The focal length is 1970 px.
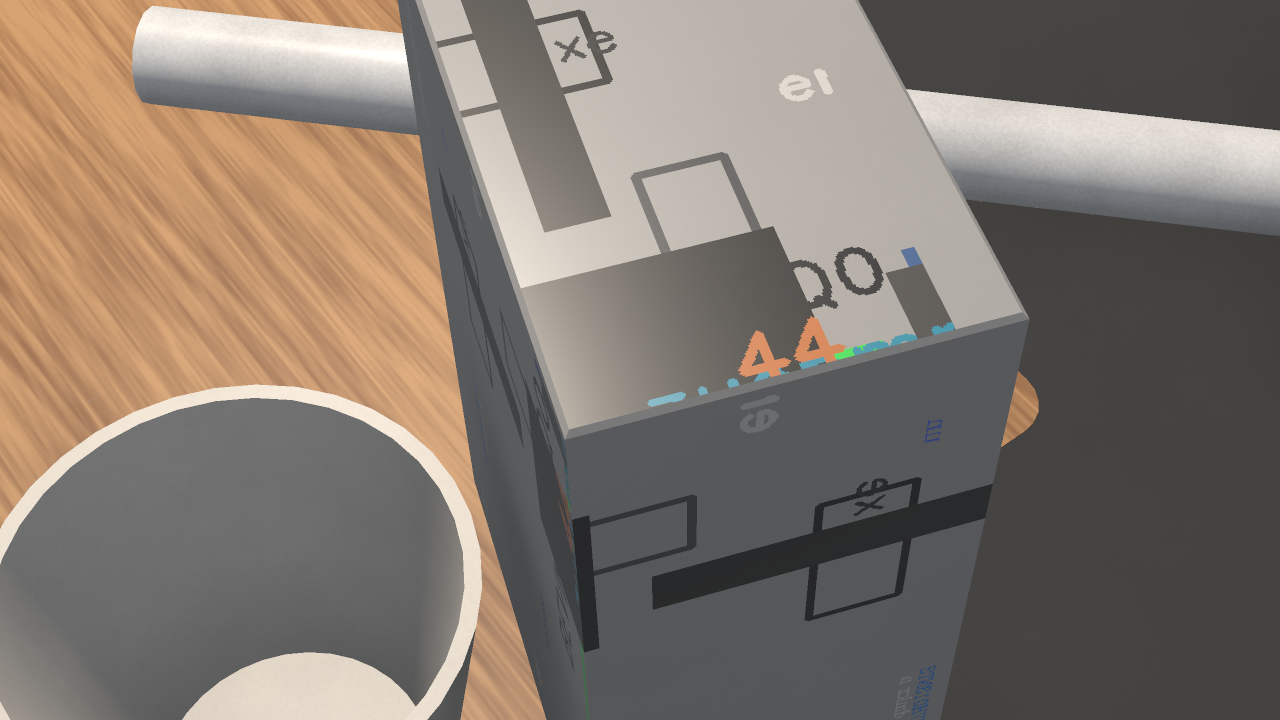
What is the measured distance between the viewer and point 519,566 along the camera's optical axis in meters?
0.370

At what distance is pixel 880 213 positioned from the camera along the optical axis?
0.265 metres

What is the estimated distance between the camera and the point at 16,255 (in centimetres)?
48.0

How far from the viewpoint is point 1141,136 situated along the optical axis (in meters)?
0.462

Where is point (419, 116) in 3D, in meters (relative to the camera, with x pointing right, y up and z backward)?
(-0.038, 0.042, -0.338)

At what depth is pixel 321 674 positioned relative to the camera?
0.406 m

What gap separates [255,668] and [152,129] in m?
0.163

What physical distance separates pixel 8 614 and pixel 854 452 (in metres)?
0.159

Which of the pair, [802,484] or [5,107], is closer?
[802,484]

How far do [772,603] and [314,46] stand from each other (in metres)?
0.244

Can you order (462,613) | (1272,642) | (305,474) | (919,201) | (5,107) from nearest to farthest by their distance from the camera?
(919,201)
(462,613)
(305,474)
(1272,642)
(5,107)

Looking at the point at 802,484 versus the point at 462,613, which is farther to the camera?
the point at 462,613

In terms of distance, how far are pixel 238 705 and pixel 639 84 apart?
183mm

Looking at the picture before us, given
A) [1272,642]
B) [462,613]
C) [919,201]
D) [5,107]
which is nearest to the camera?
[919,201]

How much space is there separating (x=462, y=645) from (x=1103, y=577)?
159 mm

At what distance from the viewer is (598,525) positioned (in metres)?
0.263

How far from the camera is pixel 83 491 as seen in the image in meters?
0.355

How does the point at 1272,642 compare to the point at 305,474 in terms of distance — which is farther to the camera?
the point at 1272,642

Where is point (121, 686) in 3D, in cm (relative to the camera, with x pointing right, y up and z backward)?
(-9.9, -6.3, -37.9)

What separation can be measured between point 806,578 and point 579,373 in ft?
0.199

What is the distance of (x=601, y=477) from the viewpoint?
0.254 meters

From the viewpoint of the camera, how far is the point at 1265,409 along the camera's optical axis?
1.463 ft

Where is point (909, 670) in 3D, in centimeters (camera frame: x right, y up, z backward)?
(4.5, -5.1, -32.7)
